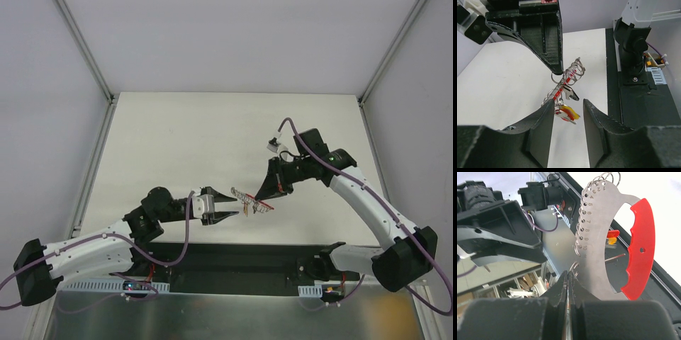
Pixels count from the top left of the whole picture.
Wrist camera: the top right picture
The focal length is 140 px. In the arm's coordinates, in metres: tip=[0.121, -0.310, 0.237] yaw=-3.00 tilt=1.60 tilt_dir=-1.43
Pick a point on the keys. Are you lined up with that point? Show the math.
Keys: pixel (566, 112)
Going straight down, the gripper lands at: (591, 155)
Offset right in the picture ≈ -0.018 m
Offset up in the picture ≈ 0.023 m
Picture right, in the arm's axes = (cos(yaw), sin(yaw)) = (cos(-3.00), sin(-3.00)) = (-0.990, -0.141)
Picture up, in the arm's axes = (-sin(yaw), cos(yaw)) = (0.141, -0.990)
Move = offset right × picture right + offset up × picture up = -0.018 × (-0.990, -0.141) + 0.023 × (0.141, -0.990) = (0.021, -0.020) m
New position = tip + move = (0.121, -0.310) + (0.021, -0.020) = (0.142, -0.330) m
Length of the move = √(0.021² + (-0.020)²) = 0.029 m
Lined up (within 0.02 m)? 0.029 ≥ 0.02, so no
